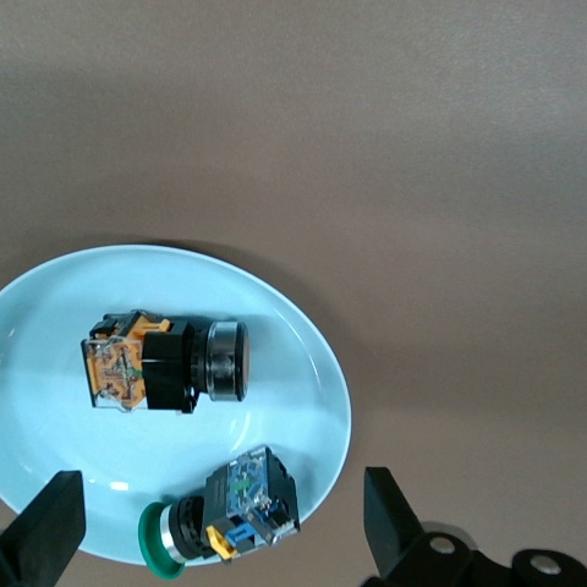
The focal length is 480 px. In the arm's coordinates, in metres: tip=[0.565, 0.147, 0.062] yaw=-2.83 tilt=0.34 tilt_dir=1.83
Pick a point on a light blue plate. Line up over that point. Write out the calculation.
Light blue plate: at (28, 422)
Going straight down, the gripper lands at: (233, 404)
Error right in the picture ~ -0.109 m
Error up in the picture ~ -0.032 m
Picture right, in the arm's axes = (cos(yaw), sin(yaw)) = (cos(-2.83), sin(-2.83)) = (-0.952, -0.307)
Picture up, in the arm's axes = (-sin(yaw), cos(yaw)) = (0.307, -0.952)
Move = error right * picture right + error up * picture up = -0.109 * (-0.952, -0.307) + (-0.032) * (0.307, -0.952) = (0.094, 0.064) m
New position = tip + move = (0.565, 0.147) + (0.094, 0.064) = (0.659, 0.211) m
Distance to move = sqrt(0.094**2 + 0.064**2) = 0.114 m
Lined up already (within 0.02 m)? 0.114 >= 0.02, so no
